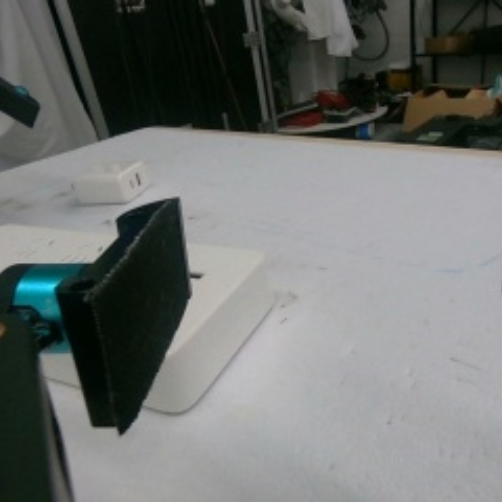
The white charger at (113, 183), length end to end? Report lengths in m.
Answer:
0.066
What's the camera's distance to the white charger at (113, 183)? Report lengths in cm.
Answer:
40.1
